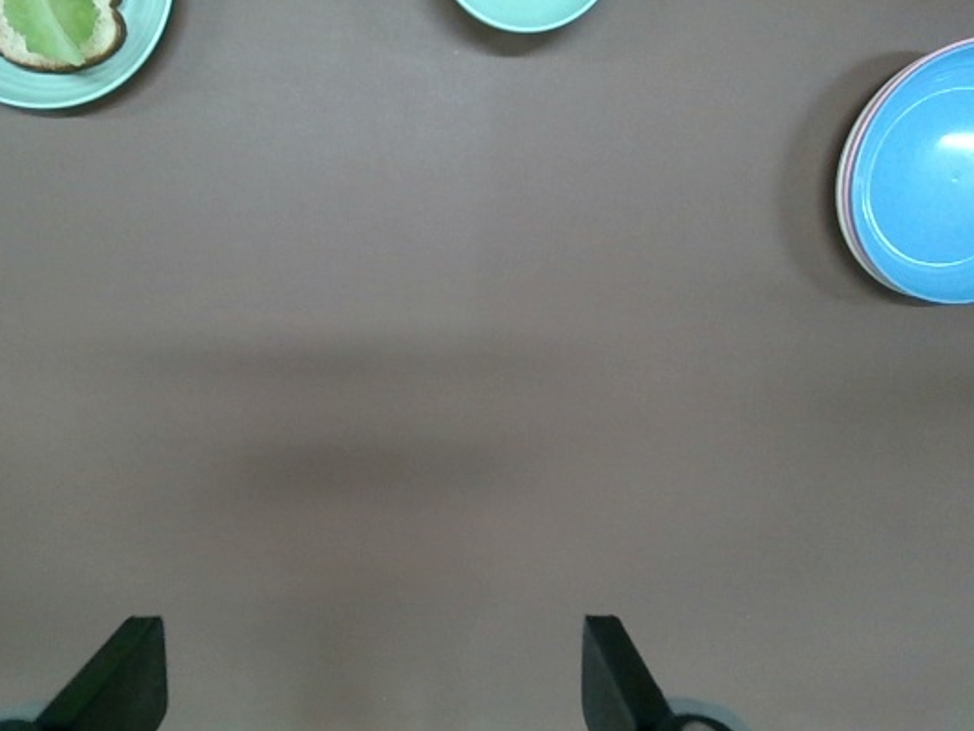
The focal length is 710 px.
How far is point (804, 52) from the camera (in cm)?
55.1
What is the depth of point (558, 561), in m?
0.640
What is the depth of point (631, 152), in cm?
56.0
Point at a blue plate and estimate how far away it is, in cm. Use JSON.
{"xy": [923, 183], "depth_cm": 57.0}
